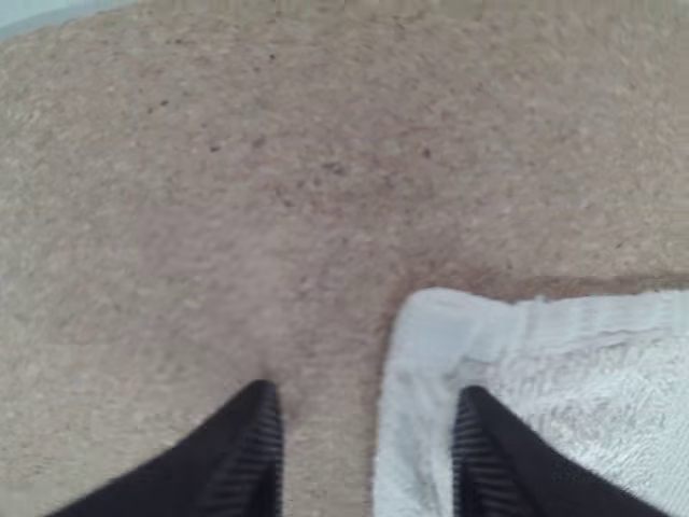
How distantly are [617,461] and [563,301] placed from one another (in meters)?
0.053

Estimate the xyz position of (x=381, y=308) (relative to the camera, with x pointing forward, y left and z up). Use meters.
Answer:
(0.099, -0.002, -0.007)

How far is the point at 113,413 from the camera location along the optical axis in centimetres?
9.9

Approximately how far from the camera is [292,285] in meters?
0.097

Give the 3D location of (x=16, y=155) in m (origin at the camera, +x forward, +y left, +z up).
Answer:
(0.087, 0.064, 0.021)

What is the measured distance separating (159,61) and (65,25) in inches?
0.87

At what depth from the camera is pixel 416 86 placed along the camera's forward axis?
0.092 meters

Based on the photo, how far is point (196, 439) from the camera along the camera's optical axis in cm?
8.4

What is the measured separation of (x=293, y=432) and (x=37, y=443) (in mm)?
56

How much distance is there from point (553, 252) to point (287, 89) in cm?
5.3

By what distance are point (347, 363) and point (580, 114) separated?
0.060 m

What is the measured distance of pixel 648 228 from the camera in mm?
101

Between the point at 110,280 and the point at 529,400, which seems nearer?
the point at 110,280

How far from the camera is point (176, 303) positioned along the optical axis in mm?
96

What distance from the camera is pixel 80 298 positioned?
0.308 feet

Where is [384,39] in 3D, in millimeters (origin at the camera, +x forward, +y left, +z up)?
(90, -2, 37)

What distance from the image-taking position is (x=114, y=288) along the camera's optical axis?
0.094 metres

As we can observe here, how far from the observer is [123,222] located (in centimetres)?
9.2

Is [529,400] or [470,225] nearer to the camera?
[470,225]

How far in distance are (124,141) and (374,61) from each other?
43 millimetres
